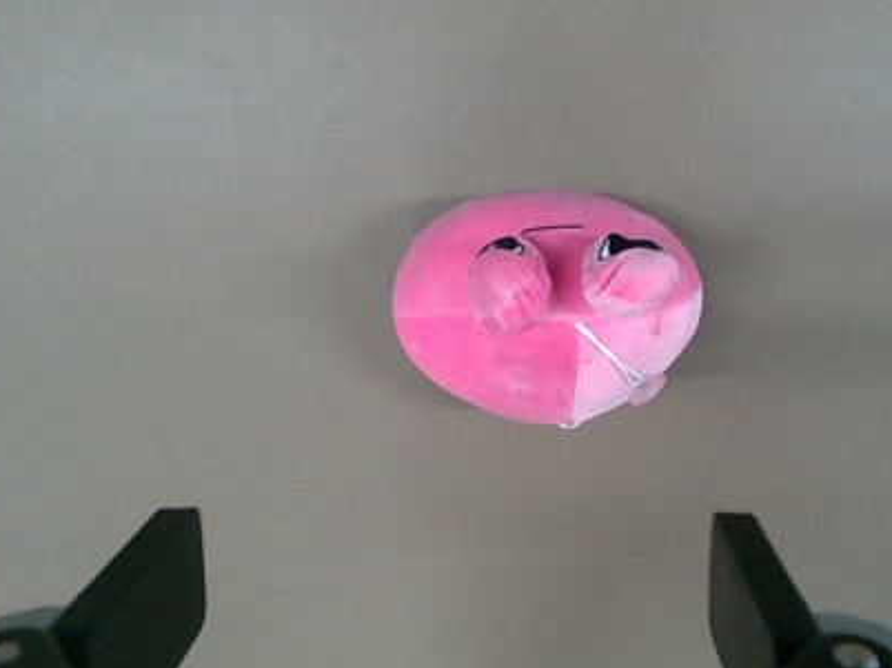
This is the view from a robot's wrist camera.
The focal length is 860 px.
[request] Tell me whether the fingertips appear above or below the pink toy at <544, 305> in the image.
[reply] In the image, the fingertips are below the pink toy at <544, 305>.
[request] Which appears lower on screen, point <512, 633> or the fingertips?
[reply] Point <512, 633> is lower in the picture.
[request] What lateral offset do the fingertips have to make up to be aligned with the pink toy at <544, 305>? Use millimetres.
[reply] Laterally, the pink toy at <544, 305> lies away from the gripper tips by 27 mm right.
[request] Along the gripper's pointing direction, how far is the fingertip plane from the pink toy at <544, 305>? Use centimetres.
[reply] The approach-axis offset between the TCP and the pink toy at <544, 305> is 28.3 cm.
